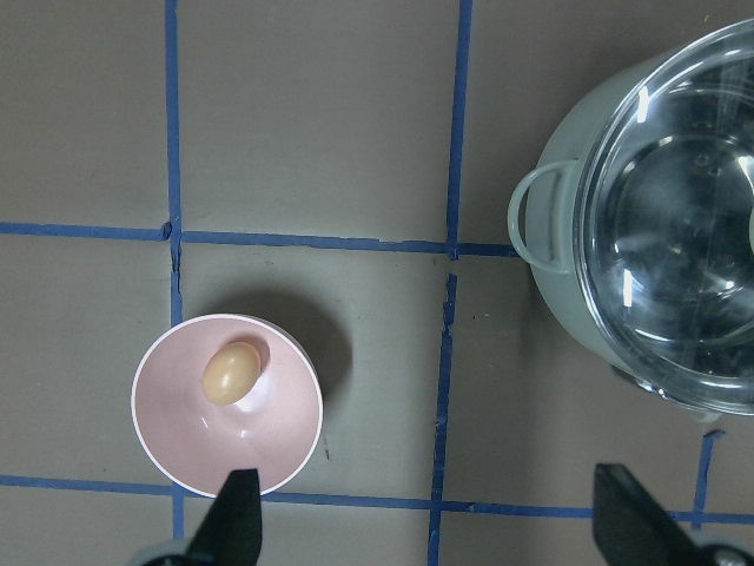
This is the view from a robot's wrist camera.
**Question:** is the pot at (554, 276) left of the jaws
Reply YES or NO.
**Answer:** NO

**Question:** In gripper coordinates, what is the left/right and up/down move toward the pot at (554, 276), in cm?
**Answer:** right by 10.9, up by 3.7

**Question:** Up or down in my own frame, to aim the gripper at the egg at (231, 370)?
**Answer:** down

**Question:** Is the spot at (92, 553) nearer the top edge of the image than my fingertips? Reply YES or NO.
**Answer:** NO

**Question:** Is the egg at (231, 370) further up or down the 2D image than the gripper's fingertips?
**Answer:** up

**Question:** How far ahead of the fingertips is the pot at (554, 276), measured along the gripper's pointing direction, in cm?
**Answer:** 23.4

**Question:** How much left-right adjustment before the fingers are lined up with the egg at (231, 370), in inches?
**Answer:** left by 5.4

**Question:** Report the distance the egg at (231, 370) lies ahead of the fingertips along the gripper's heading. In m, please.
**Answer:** 0.284

